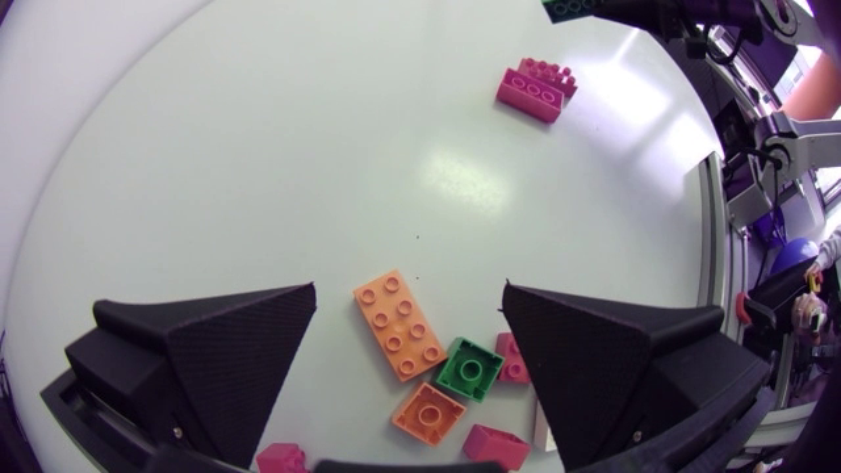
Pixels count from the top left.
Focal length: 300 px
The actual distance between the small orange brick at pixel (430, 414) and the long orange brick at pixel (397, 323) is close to 0.060 m.
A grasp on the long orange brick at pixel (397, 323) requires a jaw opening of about 0.031 m.
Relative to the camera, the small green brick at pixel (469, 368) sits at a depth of 0.159 m.
